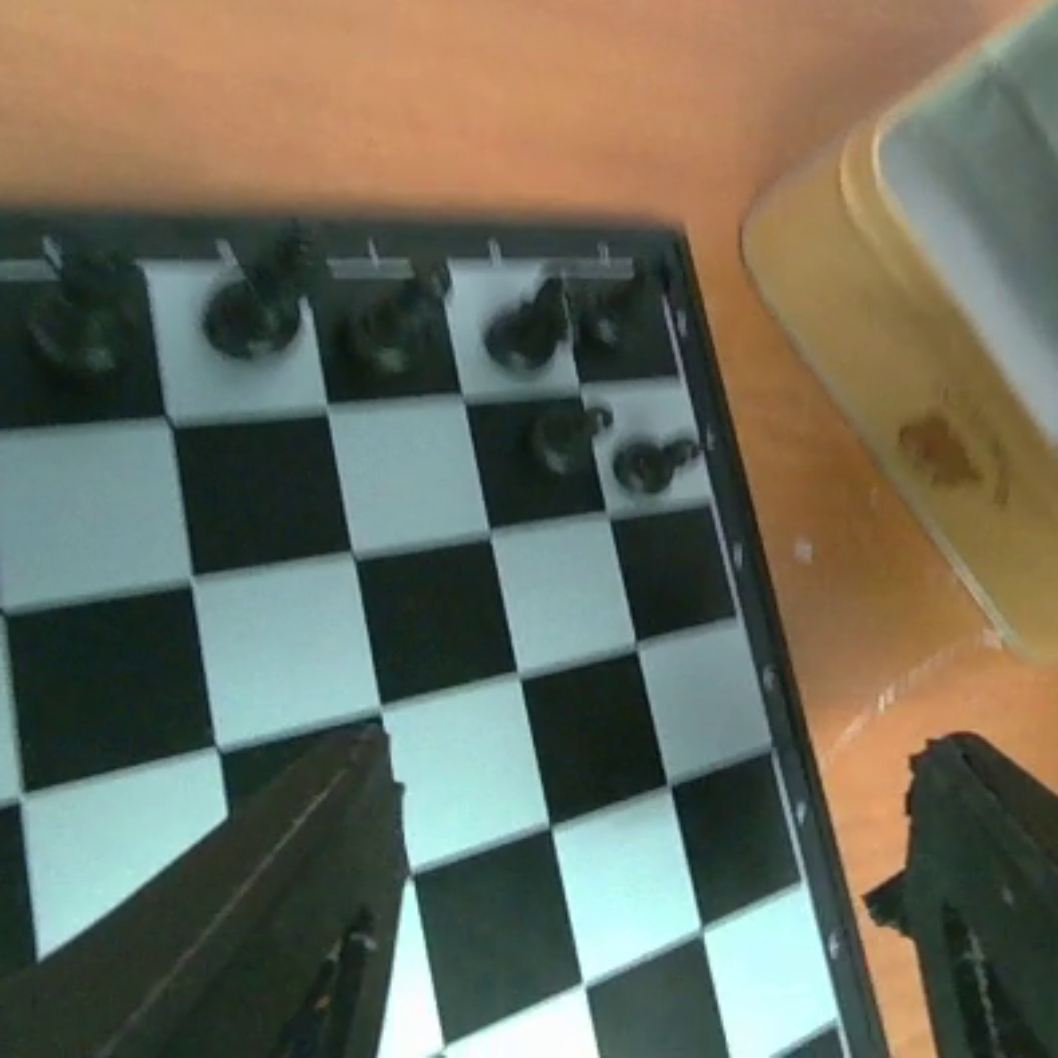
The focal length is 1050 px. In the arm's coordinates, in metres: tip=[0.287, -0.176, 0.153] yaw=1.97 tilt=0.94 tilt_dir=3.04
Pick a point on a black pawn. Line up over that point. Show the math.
Black pawn: at (646, 467)
Going straight down, the gripper lands at: (282, 804)
Gap right in the image: about 0.075 m
Gap up in the image: about 0.077 m
Image right, in the arm's axes = (cos(yaw), sin(yaw)) = (cos(1.97), sin(1.97)) = (-0.389, 0.921)
Image up, in the arm's axes = (-sin(yaw), cos(yaw)) = (-0.921, -0.389)
Move = gap right * image right + gap up * image up = 0.075 * (-0.389, 0.921) + 0.077 * (-0.921, -0.389) = (-0.100, 0.039) m
Goal = tip + move = (0.287, -0.176) + (-0.100, 0.039) = (0.187, -0.137) m
Length of the move = sqrt((-0.100)^2 + 0.039^2) = 0.107 m
Lined up already (within 0.02 m)? 0.107 >= 0.02, so no
